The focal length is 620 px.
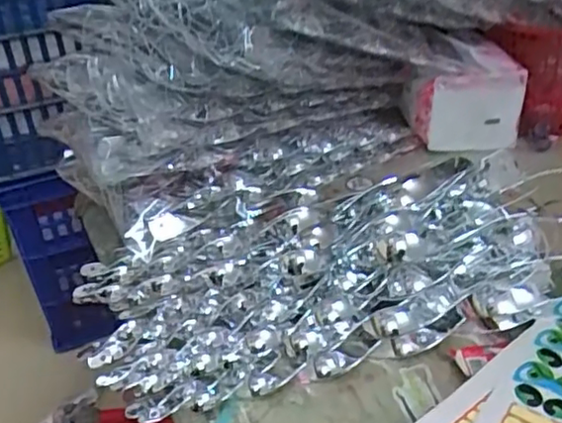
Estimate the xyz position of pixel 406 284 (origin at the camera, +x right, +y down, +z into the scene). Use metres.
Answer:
(0.081, 0.048, 0.405)

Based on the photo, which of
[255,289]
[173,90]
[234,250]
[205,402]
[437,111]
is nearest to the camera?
[205,402]

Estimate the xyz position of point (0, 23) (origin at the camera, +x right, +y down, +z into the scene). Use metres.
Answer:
(-0.452, -0.303, 0.999)

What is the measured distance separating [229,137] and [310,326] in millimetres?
218

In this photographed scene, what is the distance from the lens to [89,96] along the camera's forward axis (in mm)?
529

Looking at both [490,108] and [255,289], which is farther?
[490,108]

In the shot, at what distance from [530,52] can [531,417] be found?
42.0 centimetres

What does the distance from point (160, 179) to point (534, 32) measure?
1.286ft

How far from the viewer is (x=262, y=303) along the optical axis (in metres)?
0.411

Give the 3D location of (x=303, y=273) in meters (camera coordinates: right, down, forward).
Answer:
(0.014, 0.040, 0.404)

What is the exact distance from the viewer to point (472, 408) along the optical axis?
0.357 m

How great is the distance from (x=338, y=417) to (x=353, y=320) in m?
0.060

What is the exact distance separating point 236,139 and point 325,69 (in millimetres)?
105

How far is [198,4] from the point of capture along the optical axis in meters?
0.499

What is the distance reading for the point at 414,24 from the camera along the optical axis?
648 millimetres

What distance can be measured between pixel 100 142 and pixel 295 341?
0.829ft

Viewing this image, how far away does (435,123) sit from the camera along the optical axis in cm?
63.2

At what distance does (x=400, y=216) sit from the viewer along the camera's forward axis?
0.424m

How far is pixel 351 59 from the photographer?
59.1cm

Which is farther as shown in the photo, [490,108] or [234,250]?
[490,108]

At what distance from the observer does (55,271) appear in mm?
1318

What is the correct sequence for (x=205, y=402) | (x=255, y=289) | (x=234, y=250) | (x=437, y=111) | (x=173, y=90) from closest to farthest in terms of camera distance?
1. (x=205, y=402)
2. (x=255, y=289)
3. (x=234, y=250)
4. (x=173, y=90)
5. (x=437, y=111)

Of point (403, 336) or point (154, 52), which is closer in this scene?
point (403, 336)
